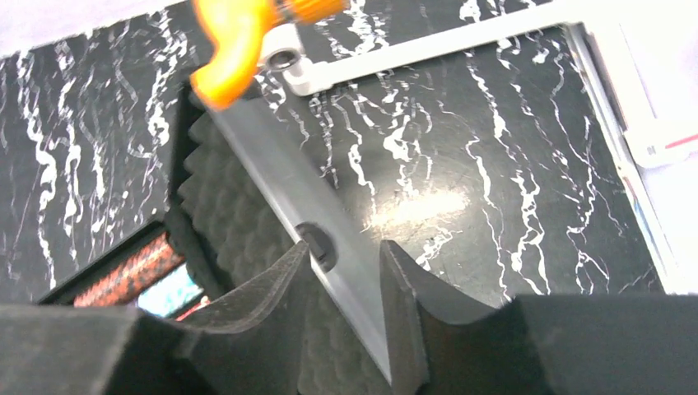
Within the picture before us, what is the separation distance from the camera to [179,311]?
40.6 centimetres

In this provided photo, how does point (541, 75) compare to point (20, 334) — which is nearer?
point (20, 334)

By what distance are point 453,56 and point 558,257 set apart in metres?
0.27

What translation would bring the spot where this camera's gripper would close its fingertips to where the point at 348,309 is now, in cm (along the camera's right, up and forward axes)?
(0.1, -4.4, 5.8)

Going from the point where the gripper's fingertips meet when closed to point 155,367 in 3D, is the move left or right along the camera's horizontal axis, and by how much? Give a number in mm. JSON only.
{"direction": "left", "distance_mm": 19}

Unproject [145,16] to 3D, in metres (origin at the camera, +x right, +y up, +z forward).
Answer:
(-0.294, 0.265, 0.508)

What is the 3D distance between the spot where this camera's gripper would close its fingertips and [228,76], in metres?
0.09

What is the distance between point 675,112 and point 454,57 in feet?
0.80

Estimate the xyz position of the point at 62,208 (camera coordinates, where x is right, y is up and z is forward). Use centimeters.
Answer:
(-38.8, -1.0, 47.8)

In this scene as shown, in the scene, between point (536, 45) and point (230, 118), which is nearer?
point (230, 118)

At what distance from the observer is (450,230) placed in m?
0.42

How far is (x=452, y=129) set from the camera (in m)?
0.44

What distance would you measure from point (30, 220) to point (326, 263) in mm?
501

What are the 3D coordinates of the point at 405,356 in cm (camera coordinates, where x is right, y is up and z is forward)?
(1.4, -3.8, 8.7)

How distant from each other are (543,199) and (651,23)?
21.5 centimetres

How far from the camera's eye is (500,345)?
41mm

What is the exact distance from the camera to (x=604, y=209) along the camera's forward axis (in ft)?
1.32

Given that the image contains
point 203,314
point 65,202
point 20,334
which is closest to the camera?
point 20,334

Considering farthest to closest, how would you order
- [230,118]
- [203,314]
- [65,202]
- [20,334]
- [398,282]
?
[65,202], [230,118], [398,282], [203,314], [20,334]

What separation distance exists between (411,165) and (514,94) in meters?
0.15

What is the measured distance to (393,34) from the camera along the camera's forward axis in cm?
46.2

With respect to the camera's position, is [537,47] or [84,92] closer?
[537,47]

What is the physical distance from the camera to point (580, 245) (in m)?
0.40

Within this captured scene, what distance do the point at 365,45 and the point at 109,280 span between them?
0.42m

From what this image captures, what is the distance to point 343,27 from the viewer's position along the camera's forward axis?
1.547ft

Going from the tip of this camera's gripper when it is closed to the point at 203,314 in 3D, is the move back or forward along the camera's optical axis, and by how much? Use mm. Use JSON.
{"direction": "back", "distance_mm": 76}

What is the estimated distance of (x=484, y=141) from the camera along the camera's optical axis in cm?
43.0
